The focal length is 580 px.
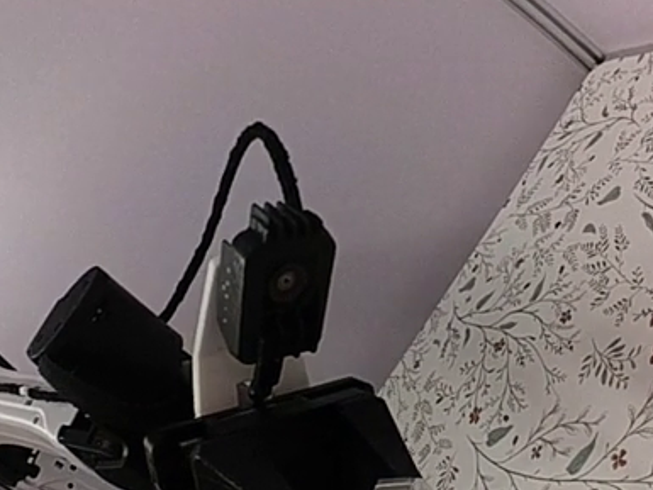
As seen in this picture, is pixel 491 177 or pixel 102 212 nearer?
pixel 102 212

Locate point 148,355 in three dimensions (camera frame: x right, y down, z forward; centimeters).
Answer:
(-8.5, 5.0, 26.3)

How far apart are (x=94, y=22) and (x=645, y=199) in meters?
0.68

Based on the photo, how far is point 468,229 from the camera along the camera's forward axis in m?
0.78

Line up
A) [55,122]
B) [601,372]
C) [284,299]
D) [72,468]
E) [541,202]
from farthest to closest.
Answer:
[55,122], [541,202], [72,468], [601,372], [284,299]

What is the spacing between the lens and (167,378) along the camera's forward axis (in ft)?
0.88

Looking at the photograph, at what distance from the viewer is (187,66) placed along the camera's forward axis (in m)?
0.71

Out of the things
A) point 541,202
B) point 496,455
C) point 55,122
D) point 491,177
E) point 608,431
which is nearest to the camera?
point 608,431

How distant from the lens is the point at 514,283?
0.59m

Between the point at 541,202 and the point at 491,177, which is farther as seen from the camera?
the point at 491,177

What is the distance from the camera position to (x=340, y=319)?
774 mm

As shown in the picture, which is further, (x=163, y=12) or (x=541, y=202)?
(x=163, y=12)

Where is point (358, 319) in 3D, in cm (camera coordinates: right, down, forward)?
(4.3, 10.0, 77.5)

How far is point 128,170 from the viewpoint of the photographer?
718 millimetres

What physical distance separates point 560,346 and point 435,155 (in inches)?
14.67

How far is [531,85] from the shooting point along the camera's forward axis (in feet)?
2.51

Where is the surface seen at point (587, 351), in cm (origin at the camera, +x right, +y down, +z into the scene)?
(20.5, 8.2, 41.8)

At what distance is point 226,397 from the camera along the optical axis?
0.22 metres

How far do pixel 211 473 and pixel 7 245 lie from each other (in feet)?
2.18

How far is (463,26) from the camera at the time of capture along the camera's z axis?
747 millimetres

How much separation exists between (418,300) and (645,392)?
45.1 cm

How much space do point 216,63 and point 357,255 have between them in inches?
12.27

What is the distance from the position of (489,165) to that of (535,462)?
0.47 meters
